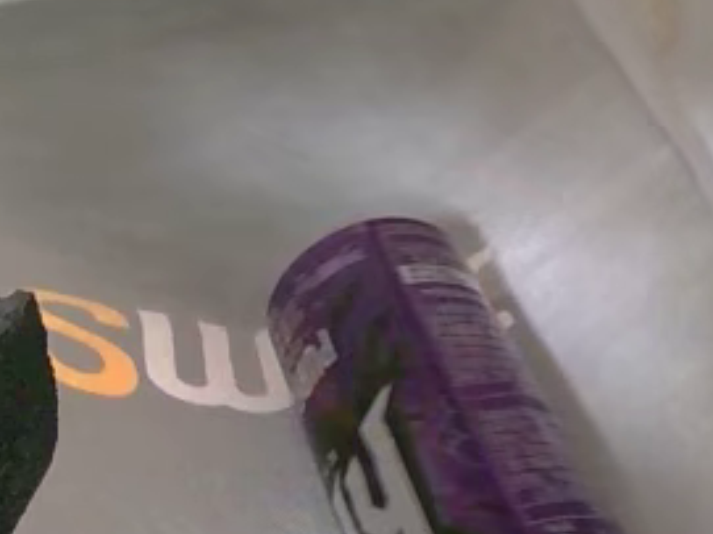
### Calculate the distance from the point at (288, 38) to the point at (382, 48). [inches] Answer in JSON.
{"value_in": 1.4}

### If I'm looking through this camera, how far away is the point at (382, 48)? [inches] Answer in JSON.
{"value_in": 14.8}

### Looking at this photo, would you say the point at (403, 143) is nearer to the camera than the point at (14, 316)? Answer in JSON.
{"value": false}

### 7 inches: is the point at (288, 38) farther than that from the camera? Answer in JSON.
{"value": true}

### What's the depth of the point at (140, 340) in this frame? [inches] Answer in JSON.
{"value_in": 12.1}

